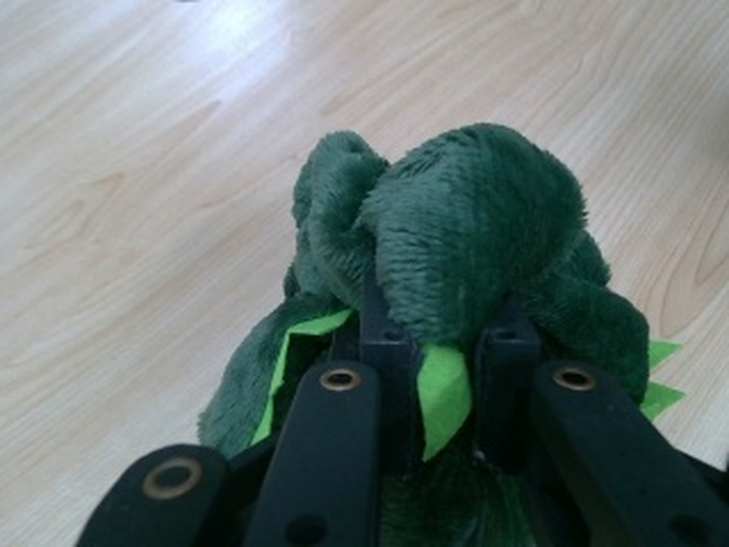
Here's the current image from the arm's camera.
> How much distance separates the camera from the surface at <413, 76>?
Looks like 31.0 cm.
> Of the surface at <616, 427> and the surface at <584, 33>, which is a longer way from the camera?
The surface at <584, 33> sits farther back.
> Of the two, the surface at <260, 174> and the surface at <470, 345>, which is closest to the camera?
The nearer one is the surface at <470, 345>.
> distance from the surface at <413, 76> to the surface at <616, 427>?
They're about 28.7 cm apart.
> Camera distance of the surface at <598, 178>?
Its depth is about 28.0 cm.
